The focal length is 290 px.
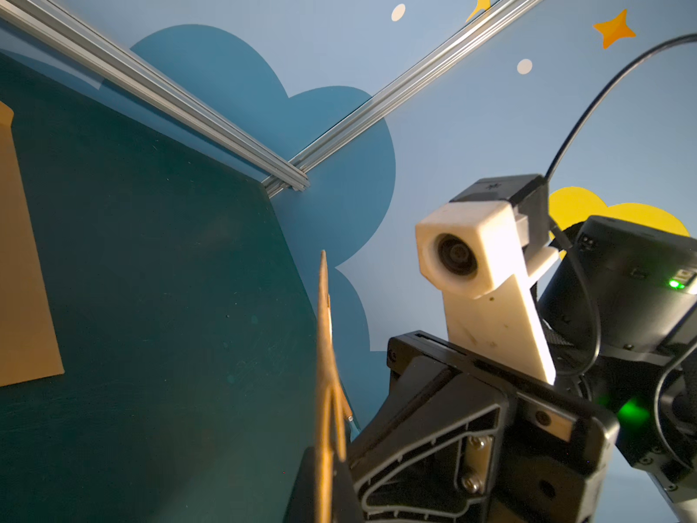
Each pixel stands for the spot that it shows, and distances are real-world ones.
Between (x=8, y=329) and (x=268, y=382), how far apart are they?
304 millimetres

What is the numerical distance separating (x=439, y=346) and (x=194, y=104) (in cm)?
47.3

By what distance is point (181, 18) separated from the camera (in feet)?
1.188

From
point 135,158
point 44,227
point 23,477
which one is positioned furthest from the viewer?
point 135,158

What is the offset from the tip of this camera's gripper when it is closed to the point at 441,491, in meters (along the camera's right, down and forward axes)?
(0.047, 0.032, 0.029)

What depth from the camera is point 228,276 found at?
45.4cm

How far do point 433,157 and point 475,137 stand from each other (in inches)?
3.27

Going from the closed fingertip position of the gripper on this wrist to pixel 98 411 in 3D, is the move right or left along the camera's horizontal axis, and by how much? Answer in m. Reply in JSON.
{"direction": "left", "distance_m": 0.208}

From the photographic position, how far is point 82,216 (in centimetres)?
28.3

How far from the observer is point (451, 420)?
0.372 ft

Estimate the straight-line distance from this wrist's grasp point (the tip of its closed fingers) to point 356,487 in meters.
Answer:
0.023

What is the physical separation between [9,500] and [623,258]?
1.273ft

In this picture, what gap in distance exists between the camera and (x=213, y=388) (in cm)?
34.0

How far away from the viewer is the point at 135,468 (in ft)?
0.759

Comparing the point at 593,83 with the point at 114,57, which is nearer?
the point at 114,57

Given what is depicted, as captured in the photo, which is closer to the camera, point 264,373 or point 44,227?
point 44,227

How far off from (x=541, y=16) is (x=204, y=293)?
0.750m

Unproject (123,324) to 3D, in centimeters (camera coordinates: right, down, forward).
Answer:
(-23.1, 6.1, 27.4)

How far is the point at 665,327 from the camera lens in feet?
0.506

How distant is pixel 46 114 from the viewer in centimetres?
29.9

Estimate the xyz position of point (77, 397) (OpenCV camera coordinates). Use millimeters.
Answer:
(-227, 106, 216)

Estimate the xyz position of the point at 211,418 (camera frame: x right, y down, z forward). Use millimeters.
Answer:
(-163, 174, 320)

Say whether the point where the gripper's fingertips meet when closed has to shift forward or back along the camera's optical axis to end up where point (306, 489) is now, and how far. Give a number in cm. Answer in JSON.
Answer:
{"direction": "back", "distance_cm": 2.1}

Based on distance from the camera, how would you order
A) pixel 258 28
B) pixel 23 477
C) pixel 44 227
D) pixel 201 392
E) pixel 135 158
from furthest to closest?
pixel 258 28 > pixel 135 158 > pixel 201 392 > pixel 44 227 > pixel 23 477

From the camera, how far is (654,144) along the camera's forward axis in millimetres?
559

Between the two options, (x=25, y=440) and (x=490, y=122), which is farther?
(x=490, y=122)
